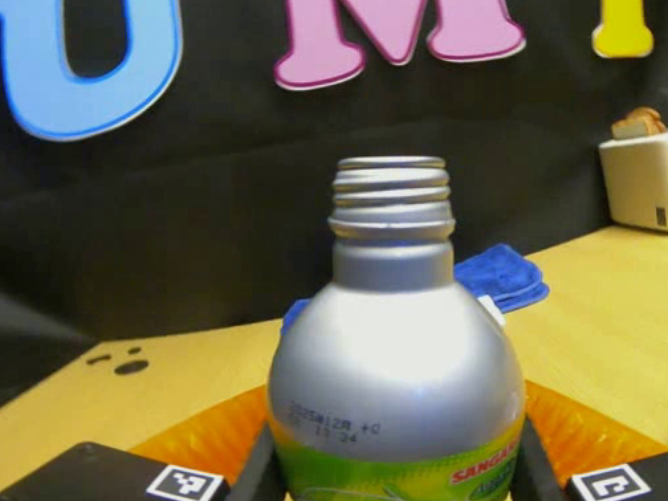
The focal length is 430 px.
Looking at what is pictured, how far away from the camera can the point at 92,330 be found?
1.902 feet

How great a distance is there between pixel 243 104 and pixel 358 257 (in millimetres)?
442

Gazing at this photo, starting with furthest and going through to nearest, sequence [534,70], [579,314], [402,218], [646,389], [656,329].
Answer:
1. [534,70]
2. [579,314]
3. [656,329]
4. [646,389]
5. [402,218]

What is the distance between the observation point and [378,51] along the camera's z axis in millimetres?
454

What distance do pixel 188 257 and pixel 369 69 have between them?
35.9 centimetres

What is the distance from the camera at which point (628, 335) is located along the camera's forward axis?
0.297 meters

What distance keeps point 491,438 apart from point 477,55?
0.519 metres

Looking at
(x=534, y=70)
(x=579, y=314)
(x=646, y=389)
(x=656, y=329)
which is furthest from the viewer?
(x=534, y=70)

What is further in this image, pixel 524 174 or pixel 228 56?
pixel 524 174

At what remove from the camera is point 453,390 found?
0.079 meters

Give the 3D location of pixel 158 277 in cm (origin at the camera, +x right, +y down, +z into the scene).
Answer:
(-24.3, 5.0, 55.4)

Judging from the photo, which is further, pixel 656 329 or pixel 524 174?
pixel 524 174

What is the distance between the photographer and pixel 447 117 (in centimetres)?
50.3

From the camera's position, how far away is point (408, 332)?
84 millimetres

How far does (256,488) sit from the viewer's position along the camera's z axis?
8.5 cm

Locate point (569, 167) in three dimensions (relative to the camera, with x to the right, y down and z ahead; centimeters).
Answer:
(34.9, -13.1, 55.0)

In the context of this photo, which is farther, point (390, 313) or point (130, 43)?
point (130, 43)

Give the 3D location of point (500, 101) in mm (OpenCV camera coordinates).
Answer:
(221, -223, 500)

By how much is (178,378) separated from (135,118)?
1.160ft

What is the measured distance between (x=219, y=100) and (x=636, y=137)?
59.8cm

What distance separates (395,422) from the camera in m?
0.077

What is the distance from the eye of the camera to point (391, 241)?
0.284 feet

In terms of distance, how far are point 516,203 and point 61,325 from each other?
0.725m
